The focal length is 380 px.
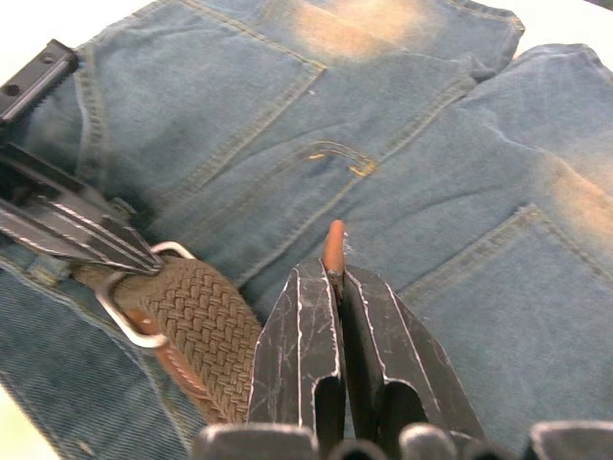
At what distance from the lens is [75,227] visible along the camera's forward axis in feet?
0.517

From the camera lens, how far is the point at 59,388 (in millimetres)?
165

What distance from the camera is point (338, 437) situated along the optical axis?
60 millimetres

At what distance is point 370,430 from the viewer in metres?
0.063

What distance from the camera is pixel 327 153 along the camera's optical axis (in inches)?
9.76

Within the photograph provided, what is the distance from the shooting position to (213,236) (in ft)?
0.662

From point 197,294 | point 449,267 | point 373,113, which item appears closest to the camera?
point 197,294

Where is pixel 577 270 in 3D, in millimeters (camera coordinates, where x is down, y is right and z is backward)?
(22, 166, -231)

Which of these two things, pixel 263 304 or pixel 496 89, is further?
pixel 496 89

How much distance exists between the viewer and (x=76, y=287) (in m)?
0.180

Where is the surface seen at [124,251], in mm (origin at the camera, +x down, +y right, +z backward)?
(7, -80, -163)

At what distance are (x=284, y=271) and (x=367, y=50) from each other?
21.7cm

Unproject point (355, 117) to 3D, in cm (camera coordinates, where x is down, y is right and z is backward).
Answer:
(-8.3, 3.4, -26.9)

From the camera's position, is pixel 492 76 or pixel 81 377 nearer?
pixel 81 377

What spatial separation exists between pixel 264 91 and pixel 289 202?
0.335 ft

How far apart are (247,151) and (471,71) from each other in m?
0.194

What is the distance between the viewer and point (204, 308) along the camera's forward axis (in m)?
0.162

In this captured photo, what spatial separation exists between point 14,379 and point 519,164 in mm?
315

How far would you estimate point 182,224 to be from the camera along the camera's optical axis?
20.3 cm

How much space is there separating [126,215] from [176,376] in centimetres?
9.0

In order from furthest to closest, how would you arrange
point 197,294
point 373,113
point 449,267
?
point 373,113, point 449,267, point 197,294

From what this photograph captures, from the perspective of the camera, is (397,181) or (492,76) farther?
(492,76)

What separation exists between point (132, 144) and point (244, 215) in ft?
0.285
